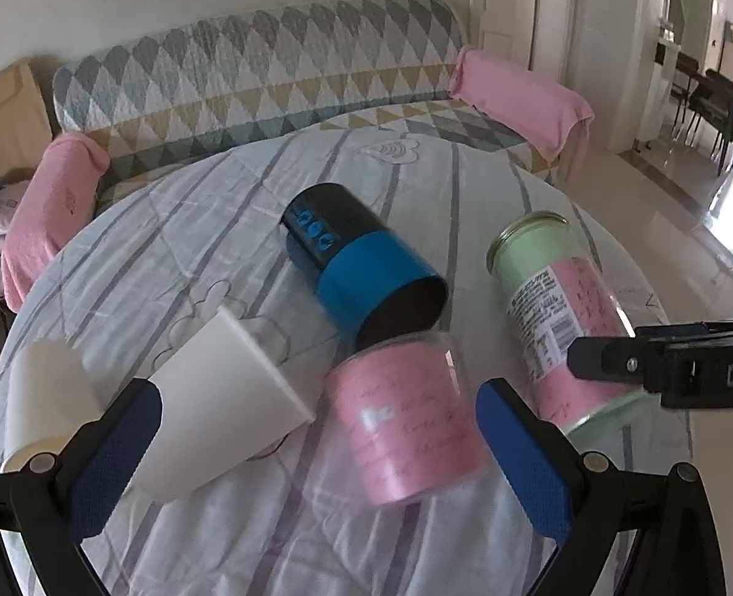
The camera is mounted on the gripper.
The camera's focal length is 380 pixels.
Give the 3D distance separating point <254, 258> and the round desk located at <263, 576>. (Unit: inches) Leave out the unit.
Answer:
8.7
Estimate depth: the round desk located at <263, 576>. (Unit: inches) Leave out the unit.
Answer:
5.5
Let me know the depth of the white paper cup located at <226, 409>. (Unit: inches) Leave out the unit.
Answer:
5.7
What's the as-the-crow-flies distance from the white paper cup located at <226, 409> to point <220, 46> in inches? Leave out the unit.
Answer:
49.3
